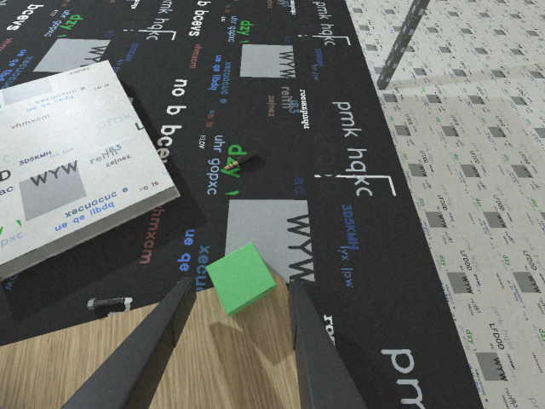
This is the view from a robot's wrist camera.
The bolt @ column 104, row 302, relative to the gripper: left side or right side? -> Left
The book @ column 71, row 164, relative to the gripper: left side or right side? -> Left
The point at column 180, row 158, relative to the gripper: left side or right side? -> Left
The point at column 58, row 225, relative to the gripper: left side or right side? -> Left
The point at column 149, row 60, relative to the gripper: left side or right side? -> Left
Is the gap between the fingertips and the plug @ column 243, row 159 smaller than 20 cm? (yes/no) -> Yes
